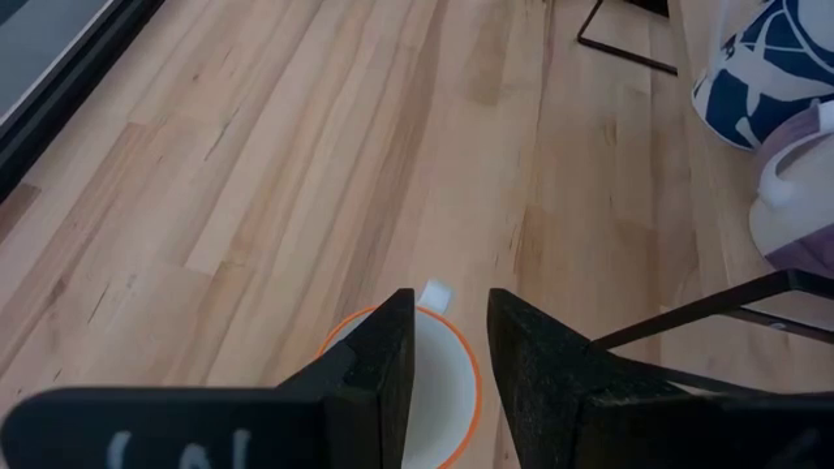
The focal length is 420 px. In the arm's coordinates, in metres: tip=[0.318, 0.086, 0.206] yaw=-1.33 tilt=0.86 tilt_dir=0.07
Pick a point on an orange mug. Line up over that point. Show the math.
Orange mug: at (437, 390)
Spot straight below the gripper: (378, 411)
Error right in the image ≈ 0.021 m
Error up in the image ≈ 0.000 m
Image right, in the arm's axes = (cos(yaw), sin(yaw)) = (cos(-1.33), sin(-1.33)) = (0.238, -0.971)
Image up, in the arm's axes = (-sin(yaw), cos(yaw)) = (0.971, 0.238)
Move = error right · image right + error up · image up = 0.021 · (0.238, -0.971) + 0.000 · (0.971, 0.238) = (0.005, -0.020) m
Target = tip + move = (0.318, 0.086) + (0.005, -0.020) = (0.323, 0.066) m
Length of the move = √(0.005² + (-0.020)²) = 0.021 m
Already lined up (within 0.02 m)? 0.021 ≥ 0.02, so no
